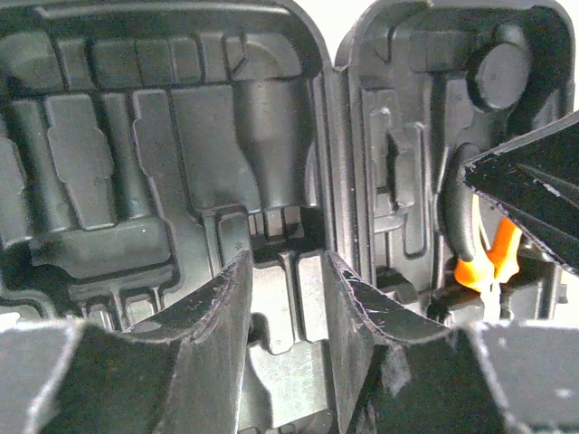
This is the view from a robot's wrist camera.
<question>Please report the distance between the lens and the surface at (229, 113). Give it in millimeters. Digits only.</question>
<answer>165</answer>
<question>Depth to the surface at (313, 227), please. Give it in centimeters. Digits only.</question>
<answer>18.4</answer>
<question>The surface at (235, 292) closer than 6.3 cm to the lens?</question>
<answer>nope</answer>
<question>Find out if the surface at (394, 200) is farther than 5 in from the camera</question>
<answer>yep</answer>
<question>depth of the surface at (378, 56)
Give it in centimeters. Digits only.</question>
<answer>18.7</answer>
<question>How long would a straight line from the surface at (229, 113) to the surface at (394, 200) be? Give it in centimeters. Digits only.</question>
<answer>9.6</answer>
